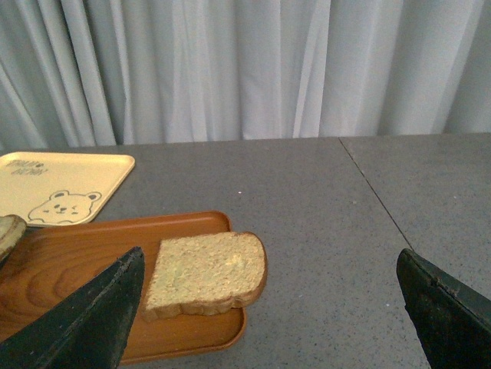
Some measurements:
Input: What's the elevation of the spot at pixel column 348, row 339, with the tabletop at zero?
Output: 0.000 m.
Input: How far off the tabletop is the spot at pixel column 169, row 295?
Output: 0.019 m.
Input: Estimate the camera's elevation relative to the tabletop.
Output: 0.315 m.
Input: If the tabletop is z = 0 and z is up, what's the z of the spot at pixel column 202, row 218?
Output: 0.000 m.
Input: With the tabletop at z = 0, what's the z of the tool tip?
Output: 0.240 m.
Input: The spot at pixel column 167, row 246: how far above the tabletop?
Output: 0.018 m.
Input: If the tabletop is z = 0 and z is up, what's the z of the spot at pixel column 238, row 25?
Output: 0.244 m.
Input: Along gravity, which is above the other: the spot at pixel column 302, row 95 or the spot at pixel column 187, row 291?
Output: The spot at pixel column 302, row 95.
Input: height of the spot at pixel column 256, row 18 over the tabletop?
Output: 0.259 m.
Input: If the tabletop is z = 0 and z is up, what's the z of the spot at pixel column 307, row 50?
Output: 0.202 m.
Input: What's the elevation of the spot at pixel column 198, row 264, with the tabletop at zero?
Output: 0.023 m.
